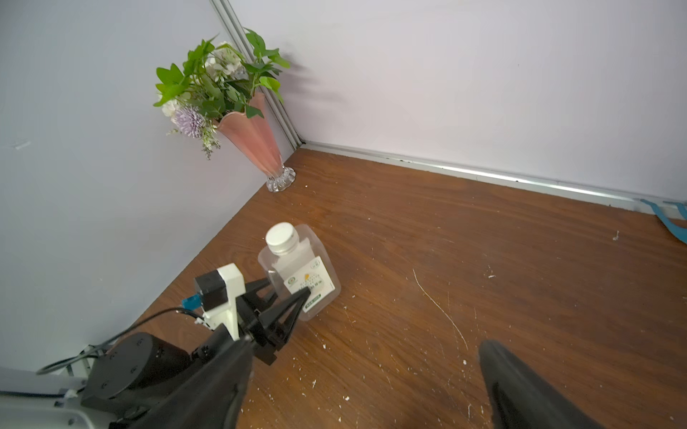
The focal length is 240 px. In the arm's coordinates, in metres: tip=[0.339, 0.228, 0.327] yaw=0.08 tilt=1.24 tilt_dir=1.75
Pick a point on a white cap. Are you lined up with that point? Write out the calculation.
White cap: at (282, 236)
Where the gripper would land, going straight down: below the image
Offset right in the image ≈ -0.146 m
Offset up in the image ≈ 0.187 m
Image right, in the arm's axes = (cos(yaw), sin(yaw)) = (cos(0.08), sin(0.08)) = (0.997, 0.080)
Image up, in the arm's axes = (-sin(yaw), cos(yaw)) = (-0.080, 0.997)
Move = offset right × image right + offset up × image up = -0.146 × (0.997, 0.080) + 0.187 × (-0.080, 0.997) = (-0.161, 0.175) m
New position = tip + move = (0.339, 0.228) + (-0.161, 0.175) = (0.178, 0.403) m
Length of the move = √((-0.161)² + 0.175²) = 0.238 m
Lined up (within 0.02 m)? 0.238 ≥ 0.02, so no
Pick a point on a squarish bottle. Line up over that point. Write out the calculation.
Squarish bottle: at (294, 261)
Where the gripper would land, going straight down: below the image
Offset right in the image ≈ -0.142 m
Offset up in the image ≈ 0.171 m
Image right, in the arm's axes = (cos(yaw), sin(yaw)) = (cos(0.08), sin(0.08)) = (0.997, 0.080)
Image up, in the arm's axes = (-sin(yaw), cos(yaw)) = (-0.080, 0.997)
Move = offset right × image right + offset up × image up = -0.142 × (0.997, 0.080) + 0.171 × (-0.080, 0.997) = (-0.155, 0.159) m
New position = tip + move = (0.339, 0.228) + (-0.155, 0.159) = (0.184, 0.387) m
Length of the move = √((-0.155)² + 0.159²) = 0.222 m
Already lined up (within 0.02 m)? 0.222 ≥ 0.02, so no
